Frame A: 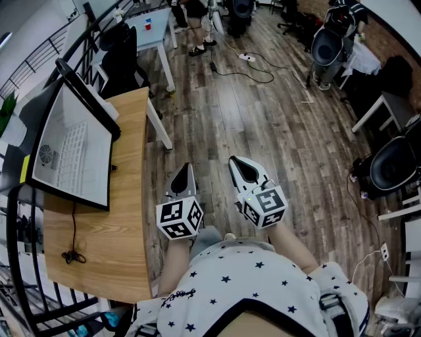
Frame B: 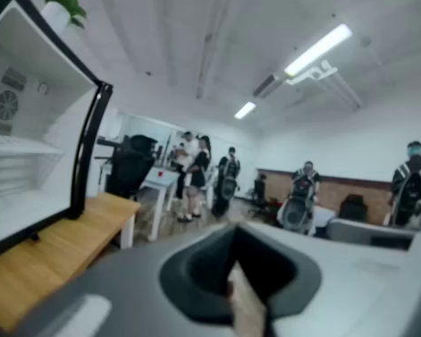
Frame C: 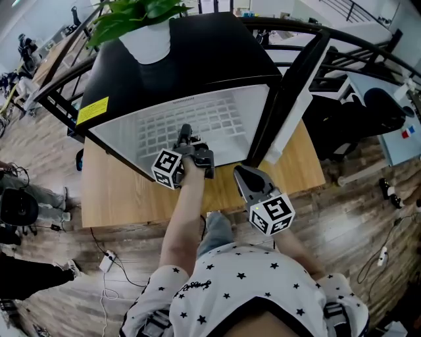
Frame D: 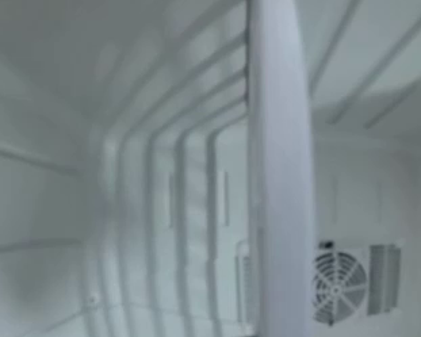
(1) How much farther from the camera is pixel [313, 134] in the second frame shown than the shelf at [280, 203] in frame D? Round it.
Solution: 2.6 meters.
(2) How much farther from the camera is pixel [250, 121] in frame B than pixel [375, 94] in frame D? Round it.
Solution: 4.8 meters.
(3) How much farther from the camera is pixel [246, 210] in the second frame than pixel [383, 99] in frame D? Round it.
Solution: 3.4 meters.
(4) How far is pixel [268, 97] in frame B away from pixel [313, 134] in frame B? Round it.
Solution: ~1.6 meters.
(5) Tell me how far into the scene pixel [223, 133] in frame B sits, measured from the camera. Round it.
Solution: ~4.8 meters.
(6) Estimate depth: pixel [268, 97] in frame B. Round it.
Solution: ~3.1 meters.
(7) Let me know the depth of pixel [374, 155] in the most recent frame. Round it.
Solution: ~0.2 meters.
